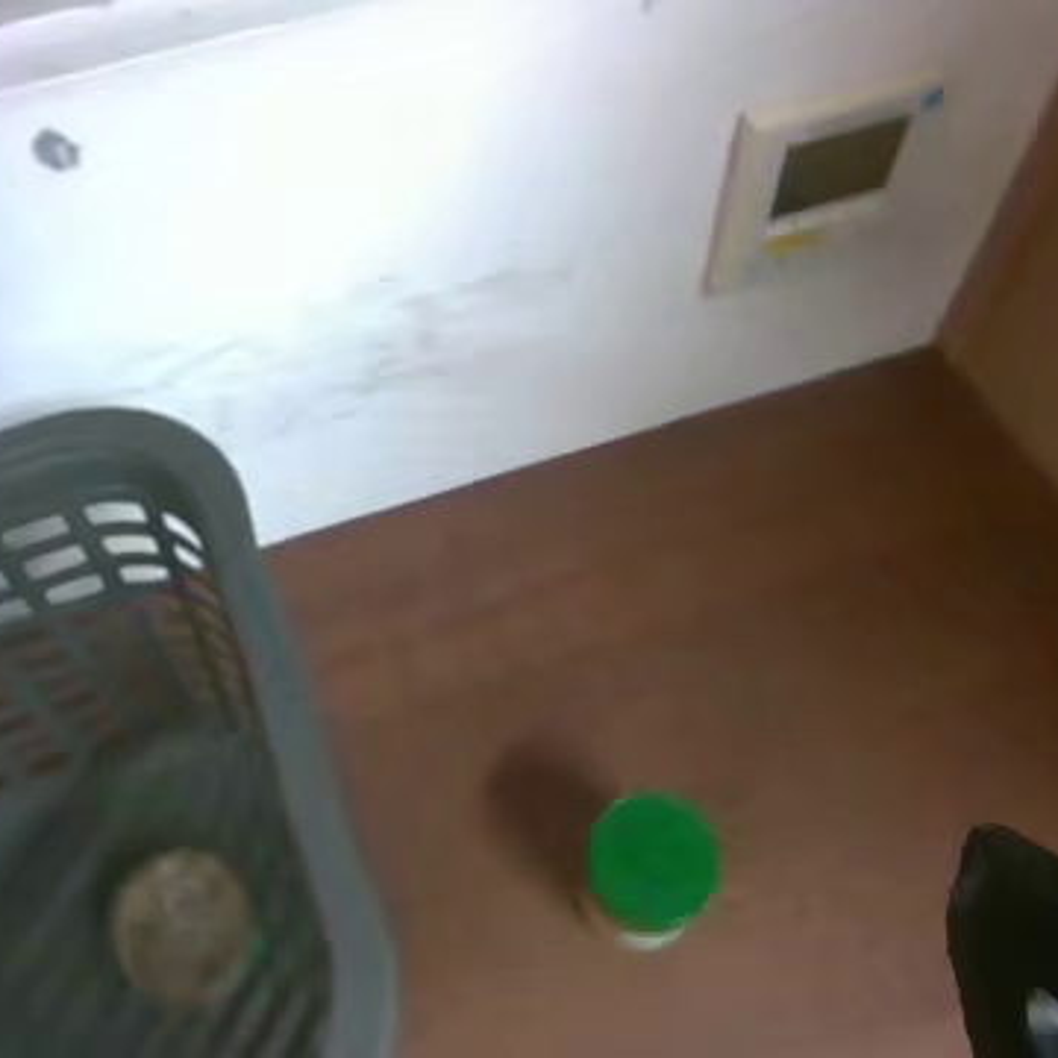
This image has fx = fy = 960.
The true width of the green-lidded jar is 6.4 centimetres.
The green-lidded jar lies at roughly 48.3 centimetres from the camera.
